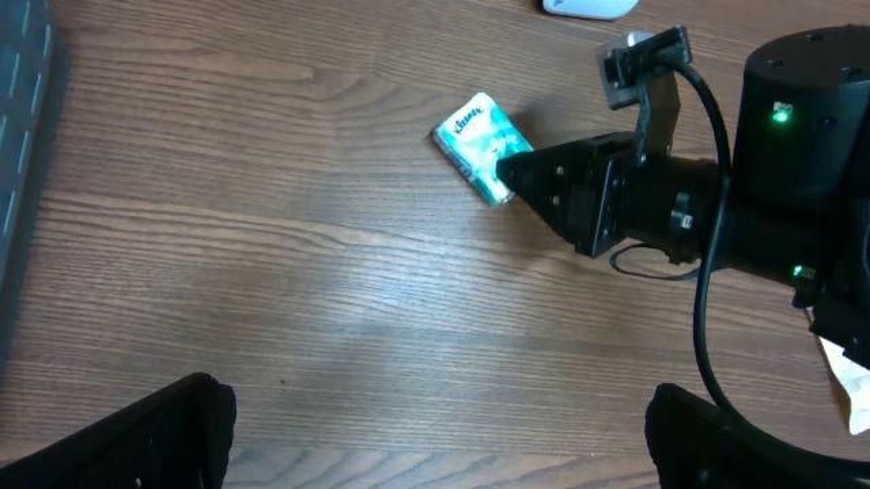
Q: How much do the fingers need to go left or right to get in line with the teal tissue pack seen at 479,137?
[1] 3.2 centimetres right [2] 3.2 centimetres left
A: [1] 3.2 centimetres right
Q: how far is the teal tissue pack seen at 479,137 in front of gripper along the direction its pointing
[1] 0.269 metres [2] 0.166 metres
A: [1] 0.269 metres
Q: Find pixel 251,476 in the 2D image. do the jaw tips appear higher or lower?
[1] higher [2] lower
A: [1] higher
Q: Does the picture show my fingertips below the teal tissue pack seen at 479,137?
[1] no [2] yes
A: [2] yes
